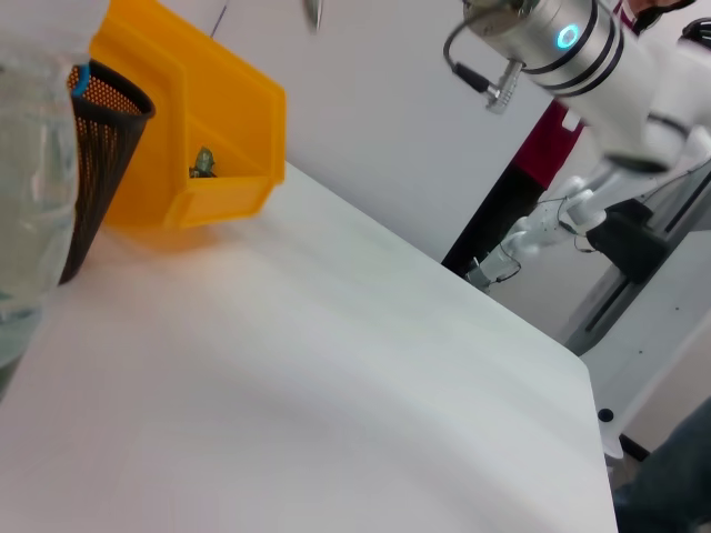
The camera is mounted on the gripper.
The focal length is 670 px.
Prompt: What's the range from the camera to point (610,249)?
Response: 203.5 cm.

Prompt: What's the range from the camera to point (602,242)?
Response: 203.4 cm.

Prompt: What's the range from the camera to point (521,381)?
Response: 62.7 cm.

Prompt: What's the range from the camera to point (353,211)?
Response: 82.5 cm.

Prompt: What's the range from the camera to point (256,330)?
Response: 44.1 cm.

